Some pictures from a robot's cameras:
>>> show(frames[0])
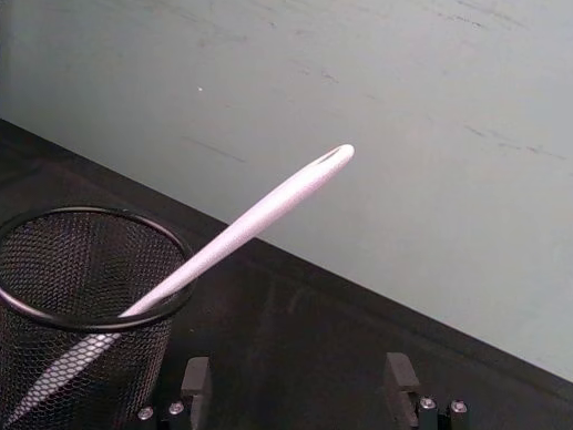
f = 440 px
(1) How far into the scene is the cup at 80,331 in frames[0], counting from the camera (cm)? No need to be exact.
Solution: 16 centimeters.
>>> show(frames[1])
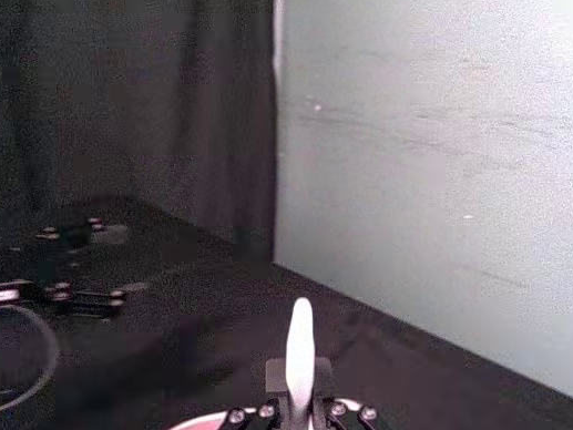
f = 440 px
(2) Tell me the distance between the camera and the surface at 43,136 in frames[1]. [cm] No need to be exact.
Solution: 75 centimeters.
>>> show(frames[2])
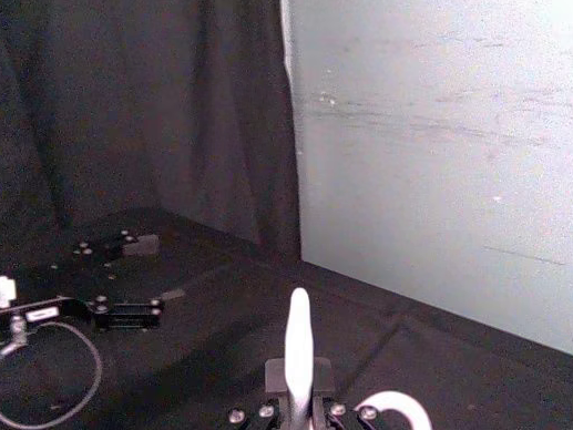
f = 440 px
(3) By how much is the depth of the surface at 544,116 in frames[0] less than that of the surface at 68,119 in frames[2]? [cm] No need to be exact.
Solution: 13 centimeters.
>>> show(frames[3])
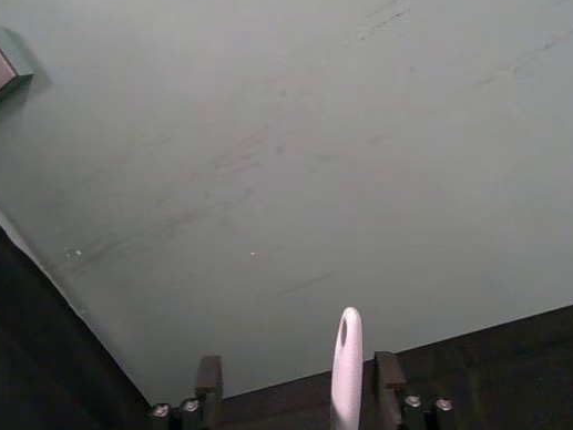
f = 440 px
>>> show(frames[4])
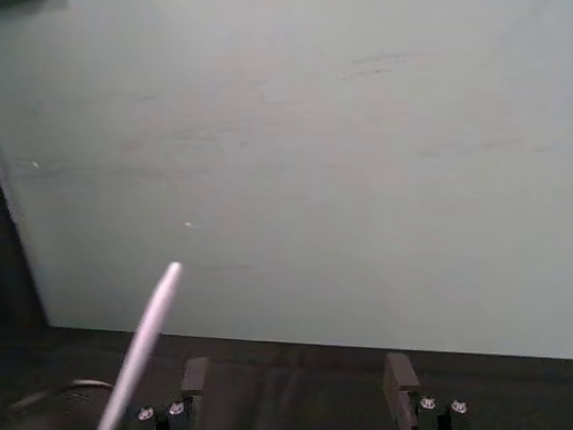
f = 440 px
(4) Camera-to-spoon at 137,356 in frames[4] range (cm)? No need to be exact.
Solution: 22 centimeters.
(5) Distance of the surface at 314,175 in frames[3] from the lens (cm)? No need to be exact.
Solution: 68 centimeters.
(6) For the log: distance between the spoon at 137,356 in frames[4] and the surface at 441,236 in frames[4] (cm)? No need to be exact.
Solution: 58 centimeters.
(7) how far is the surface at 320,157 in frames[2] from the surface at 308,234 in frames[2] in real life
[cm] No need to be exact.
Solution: 19 centimeters.
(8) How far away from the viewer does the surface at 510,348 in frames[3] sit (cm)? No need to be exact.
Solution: 36 centimeters.
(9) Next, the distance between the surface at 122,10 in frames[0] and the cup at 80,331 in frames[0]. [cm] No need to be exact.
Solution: 70 centimeters.
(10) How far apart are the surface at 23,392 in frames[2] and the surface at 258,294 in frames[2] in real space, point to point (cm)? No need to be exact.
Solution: 27 centimeters.
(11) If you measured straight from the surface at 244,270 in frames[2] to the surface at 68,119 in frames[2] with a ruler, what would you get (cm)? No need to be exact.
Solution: 43 centimeters.
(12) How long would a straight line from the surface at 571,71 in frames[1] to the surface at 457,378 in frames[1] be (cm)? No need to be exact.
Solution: 45 centimeters.
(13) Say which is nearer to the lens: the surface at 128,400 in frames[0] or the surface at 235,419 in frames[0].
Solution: The surface at 128,400 in frames[0].
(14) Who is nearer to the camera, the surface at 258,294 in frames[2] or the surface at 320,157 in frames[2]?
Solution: The surface at 258,294 in frames[2].
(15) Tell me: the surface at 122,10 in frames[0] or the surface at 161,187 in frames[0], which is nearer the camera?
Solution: The surface at 122,10 in frames[0].
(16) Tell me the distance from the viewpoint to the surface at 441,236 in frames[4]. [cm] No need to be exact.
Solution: 71 centimeters.
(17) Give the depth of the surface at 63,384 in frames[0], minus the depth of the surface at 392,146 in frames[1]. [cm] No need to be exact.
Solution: -62 centimeters.
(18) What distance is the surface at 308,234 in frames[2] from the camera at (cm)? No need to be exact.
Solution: 103 centimeters.
